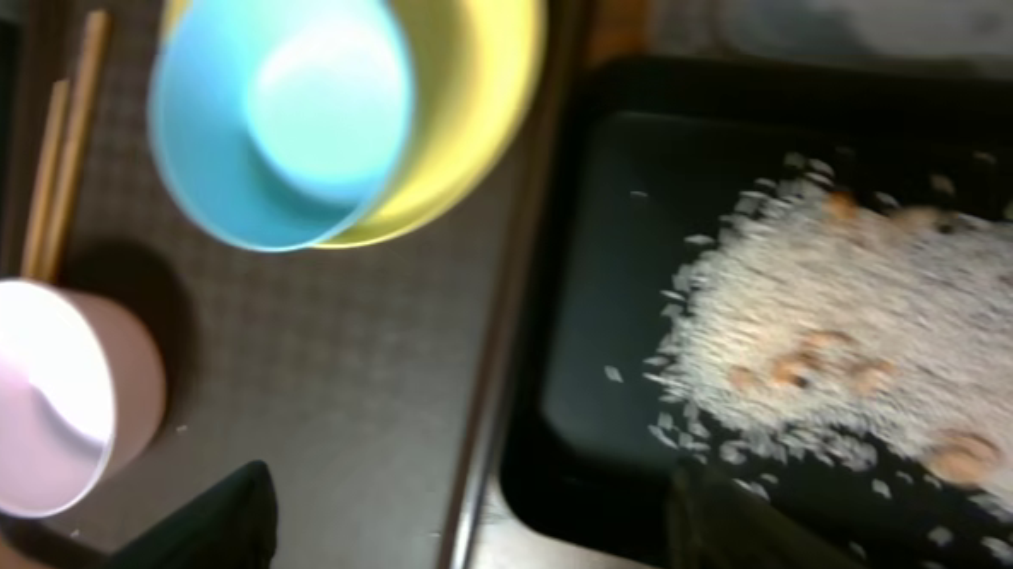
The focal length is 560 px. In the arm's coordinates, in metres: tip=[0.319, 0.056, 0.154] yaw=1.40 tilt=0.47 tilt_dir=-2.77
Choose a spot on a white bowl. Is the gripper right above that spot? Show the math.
White bowl: at (46, 366)
Going straight down, the gripper lands at: (552, 372)
Offset right in the picture ~ -0.294 m
Offset up in the picture ~ -0.010 m
Picture right, in the arm's axes = (cos(yaw), sin(yaw)) = (cos(1.40), sin(1.40)) = (0.170, 0.985)
Picture up, in the arm's axes = (-sin(yaw), cos(yaw)) = (-0.985, 0.170)
Move = offset right * picture right + offset up * picture up = -0.294 * (0.170, 0.985) + (-0.010) * (-0.985, 0.170) = (-0.040, -0.291) m
Target = tip + move = (0.319, 0.056) + (-0.040, -0.291) = (0.279, -0.235) m
Distance to move = sqrt((-0.040)**2 + (-0.291)**2) = 0.294 m
Lined up (within 0.02 m)? 0.294 >= 0.02, so no
